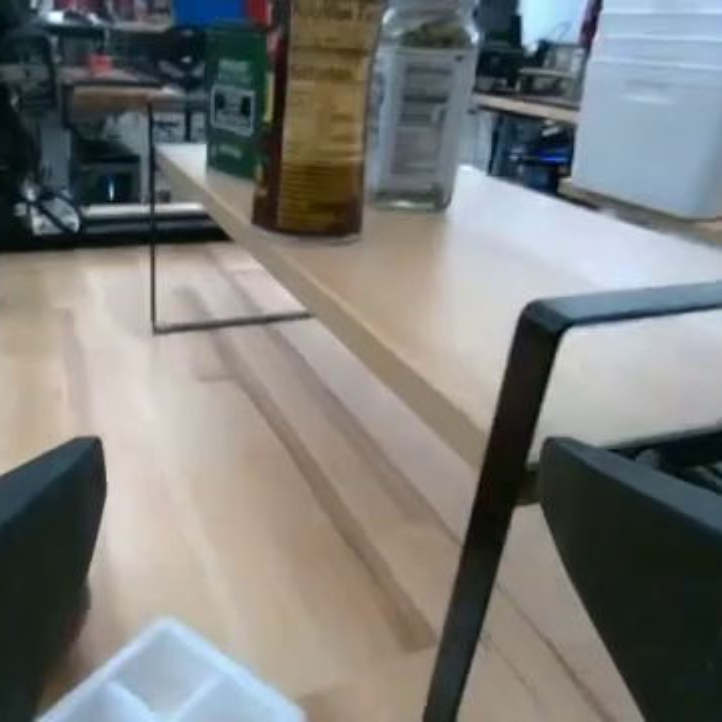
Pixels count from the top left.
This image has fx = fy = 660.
Checking alignment with the jar seen at <430, 43>: does the arm go left or right?
=> Right
How far to go forward till I'm level with the jar seen at <430, 43>? Report lengths in centimeters. No need to be exact. Write numbers in words.
=> Twenty-two centimetres
